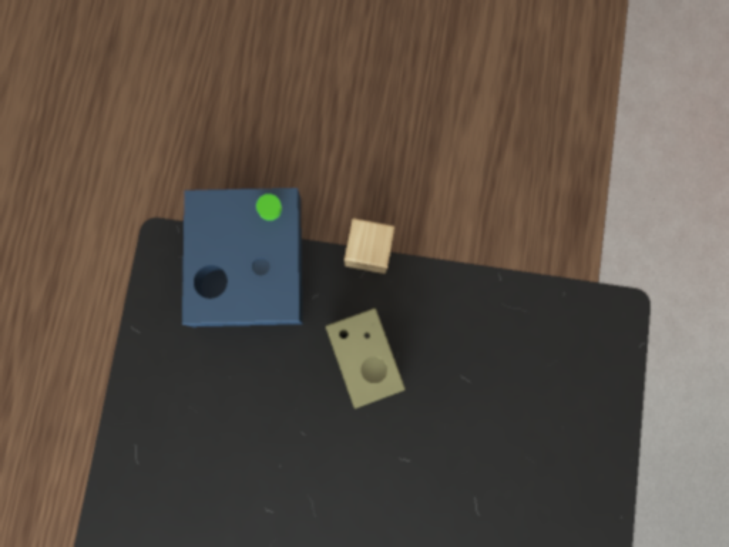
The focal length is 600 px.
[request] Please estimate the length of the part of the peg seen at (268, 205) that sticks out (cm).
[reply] 0.9
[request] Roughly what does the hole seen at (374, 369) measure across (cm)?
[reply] 1.9
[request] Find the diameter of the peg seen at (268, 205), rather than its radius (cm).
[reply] 1.9
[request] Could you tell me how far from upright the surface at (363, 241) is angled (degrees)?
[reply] 90
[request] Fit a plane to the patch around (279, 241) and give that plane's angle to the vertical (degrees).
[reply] 90
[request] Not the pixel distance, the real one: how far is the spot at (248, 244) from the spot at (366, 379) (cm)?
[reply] 14.0
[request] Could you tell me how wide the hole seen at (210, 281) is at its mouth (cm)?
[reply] 2.6
